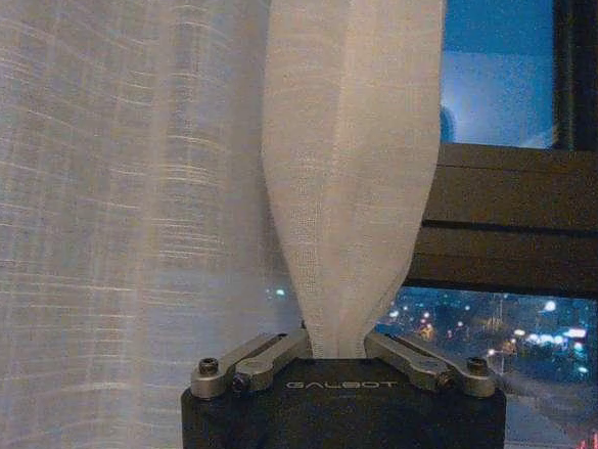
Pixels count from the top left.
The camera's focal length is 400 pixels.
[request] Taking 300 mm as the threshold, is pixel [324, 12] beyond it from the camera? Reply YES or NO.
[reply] NO.
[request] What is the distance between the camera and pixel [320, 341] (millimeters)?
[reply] 163 mm.
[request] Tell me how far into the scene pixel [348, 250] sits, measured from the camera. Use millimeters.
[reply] 173 mm.
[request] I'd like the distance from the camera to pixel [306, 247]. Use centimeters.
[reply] 17.2 cm.
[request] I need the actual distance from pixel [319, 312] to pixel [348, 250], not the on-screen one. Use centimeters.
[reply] 2.9 cm.
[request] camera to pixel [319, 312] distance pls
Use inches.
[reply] 6.5 in.
